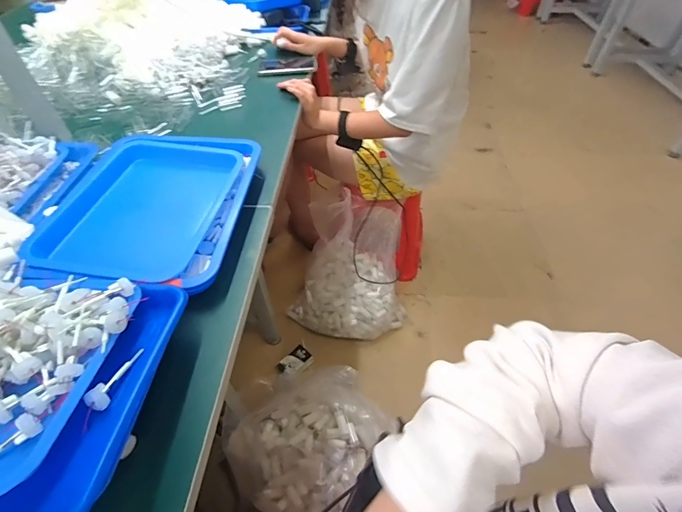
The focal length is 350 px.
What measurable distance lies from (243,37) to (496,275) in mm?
1644

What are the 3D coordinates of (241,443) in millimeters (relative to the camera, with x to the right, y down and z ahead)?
(-201, 379, 718)

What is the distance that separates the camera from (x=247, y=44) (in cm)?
105.5

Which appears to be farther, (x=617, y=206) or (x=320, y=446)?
(x=617, y=206)

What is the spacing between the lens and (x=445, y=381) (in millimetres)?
277

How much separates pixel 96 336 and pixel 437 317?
43.39 inches

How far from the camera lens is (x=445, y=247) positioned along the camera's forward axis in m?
2.073

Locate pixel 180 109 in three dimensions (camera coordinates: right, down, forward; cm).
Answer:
(-35.5, -32.5, 78.5)

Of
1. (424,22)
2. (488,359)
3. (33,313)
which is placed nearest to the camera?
(488,359)

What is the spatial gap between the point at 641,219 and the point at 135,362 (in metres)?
2.202

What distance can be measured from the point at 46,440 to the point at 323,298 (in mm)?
906

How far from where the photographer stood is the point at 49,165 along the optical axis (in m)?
0.599

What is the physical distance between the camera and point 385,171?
102.4cm

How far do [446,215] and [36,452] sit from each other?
78.64 inches

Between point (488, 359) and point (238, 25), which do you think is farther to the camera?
point (238, 25)

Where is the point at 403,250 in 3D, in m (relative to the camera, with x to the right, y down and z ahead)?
(0.212, -0.018, 1.208)

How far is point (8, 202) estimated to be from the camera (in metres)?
0.544

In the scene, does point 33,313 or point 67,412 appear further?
point 33,313

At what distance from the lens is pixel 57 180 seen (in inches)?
24.43

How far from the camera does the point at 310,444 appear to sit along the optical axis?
0.792m

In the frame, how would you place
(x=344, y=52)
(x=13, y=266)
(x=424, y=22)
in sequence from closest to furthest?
(x=13, y=266), (x=424, y=22), (x=344, y=52)

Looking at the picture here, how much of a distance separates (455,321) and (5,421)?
3.942 feet

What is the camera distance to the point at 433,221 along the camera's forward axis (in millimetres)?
2088
